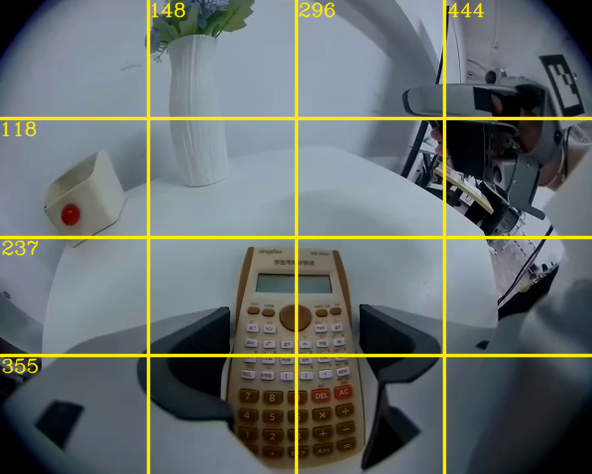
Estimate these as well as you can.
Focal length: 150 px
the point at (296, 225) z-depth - 18.0 cm
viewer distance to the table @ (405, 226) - 20.4 cm
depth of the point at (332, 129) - 61.6 cm
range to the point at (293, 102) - 43.0 cm
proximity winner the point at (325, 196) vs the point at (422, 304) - the point at (422, 304)
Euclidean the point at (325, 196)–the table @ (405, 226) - 13.7 cm
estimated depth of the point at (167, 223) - 17.1 cm
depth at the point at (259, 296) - 8.1 cm
